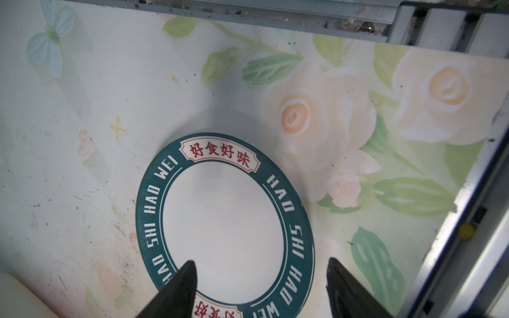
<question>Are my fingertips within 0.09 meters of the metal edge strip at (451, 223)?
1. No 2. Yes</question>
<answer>1</answer>
